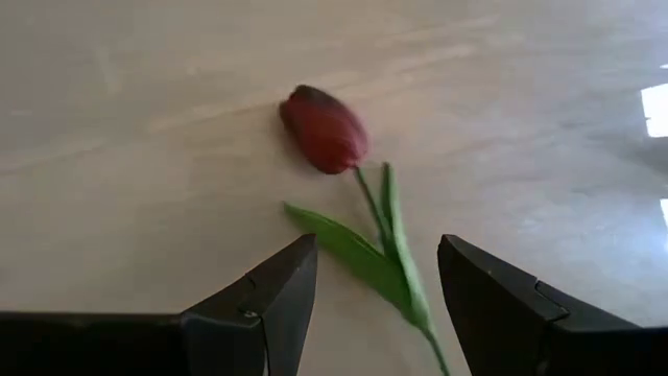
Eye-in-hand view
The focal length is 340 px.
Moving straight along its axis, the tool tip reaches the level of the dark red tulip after 0.07 meters.
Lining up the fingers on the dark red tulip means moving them 0.02 meters left and 0.03 meters up.
